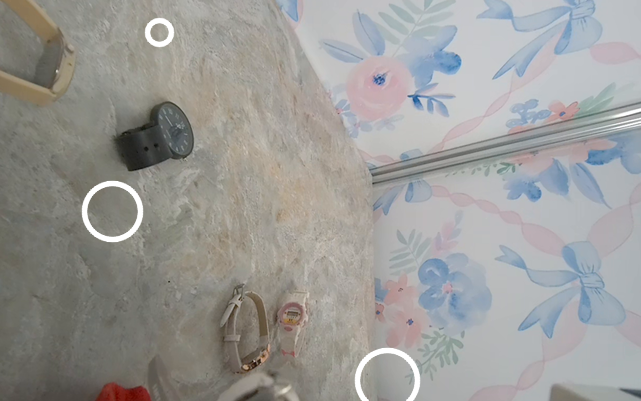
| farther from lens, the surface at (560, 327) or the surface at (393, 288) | the surface at (393, 288) |
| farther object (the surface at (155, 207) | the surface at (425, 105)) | the surface at (425, 105) |
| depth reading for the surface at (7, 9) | 0.185 meters |
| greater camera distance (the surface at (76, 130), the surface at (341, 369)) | the surface at (341, 369) |
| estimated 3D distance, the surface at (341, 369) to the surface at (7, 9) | 0.493 meters |
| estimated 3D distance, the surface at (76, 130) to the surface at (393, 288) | 0.653 meters |
